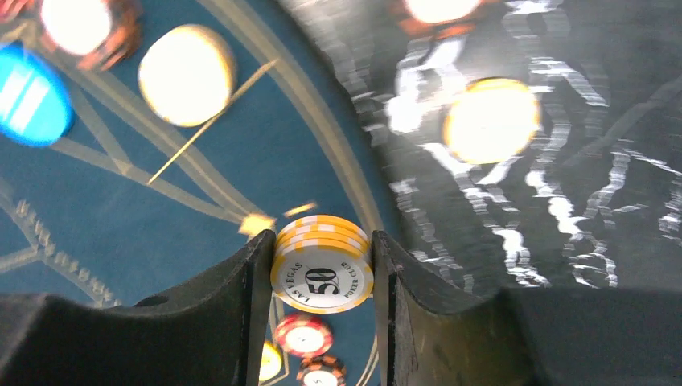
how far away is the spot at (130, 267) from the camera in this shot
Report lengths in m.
about 0.252 metres
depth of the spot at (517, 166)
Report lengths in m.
about 0.194 metres
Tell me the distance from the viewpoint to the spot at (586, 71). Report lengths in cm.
about 16.7 centimetres
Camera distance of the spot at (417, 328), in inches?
about 2.5 inches
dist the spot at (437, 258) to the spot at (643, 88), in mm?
about 141 millimetres
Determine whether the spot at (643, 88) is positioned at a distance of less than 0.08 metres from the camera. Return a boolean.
false
